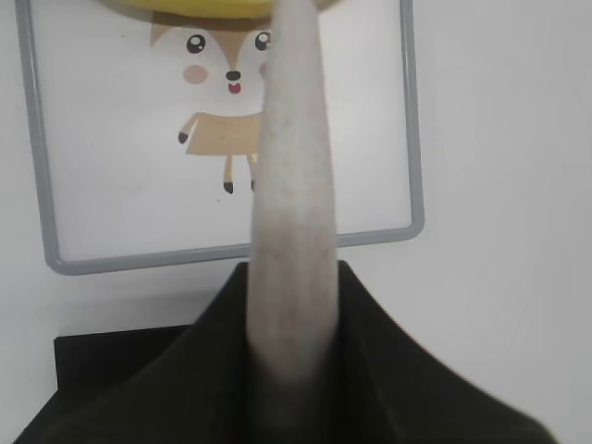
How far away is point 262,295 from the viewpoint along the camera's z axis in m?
0.09

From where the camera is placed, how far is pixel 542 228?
0.29 m

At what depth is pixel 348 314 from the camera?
0.09 meters

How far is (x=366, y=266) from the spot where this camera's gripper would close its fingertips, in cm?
16.6

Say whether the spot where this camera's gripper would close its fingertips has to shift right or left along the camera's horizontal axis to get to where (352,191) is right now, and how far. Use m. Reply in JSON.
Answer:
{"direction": "right", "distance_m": 0.034}

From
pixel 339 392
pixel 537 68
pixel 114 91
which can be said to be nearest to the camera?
pixel 339 392

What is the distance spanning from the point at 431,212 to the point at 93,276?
0.673 feet

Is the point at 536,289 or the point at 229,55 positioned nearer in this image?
the point at 229,55

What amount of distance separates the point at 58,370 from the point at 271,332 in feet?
0.78

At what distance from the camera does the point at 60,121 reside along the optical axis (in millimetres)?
254

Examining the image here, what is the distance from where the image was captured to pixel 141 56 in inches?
10.05

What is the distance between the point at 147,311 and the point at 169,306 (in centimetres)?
1.3

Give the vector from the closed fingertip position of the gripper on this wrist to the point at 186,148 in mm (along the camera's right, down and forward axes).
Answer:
(-63, -58, 140)

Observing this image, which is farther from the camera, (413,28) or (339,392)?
(413,28)

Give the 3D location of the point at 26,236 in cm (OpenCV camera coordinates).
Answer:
(-15.5, 1.8, 26.1)

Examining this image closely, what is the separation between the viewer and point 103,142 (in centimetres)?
25.7

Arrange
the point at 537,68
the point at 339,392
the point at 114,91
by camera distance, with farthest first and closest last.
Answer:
the point at 537,68 > the point at 114,91 > the point at 339,392

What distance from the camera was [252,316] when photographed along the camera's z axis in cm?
8.7

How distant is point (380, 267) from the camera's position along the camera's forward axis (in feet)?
0.92

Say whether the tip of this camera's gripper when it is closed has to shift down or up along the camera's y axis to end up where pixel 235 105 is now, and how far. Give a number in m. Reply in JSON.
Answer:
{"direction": "up", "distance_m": 0.083}

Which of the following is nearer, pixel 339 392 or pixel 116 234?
pixel 339 392

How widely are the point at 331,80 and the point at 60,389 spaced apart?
23.8 cm

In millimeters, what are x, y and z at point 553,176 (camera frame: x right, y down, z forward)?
(160, -18, 286)

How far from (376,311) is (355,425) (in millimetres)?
23

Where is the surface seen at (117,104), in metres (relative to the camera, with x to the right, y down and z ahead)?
(-0.101, -0.057, 0.256)

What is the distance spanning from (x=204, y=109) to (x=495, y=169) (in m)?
0.18

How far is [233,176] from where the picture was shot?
0.867 ft
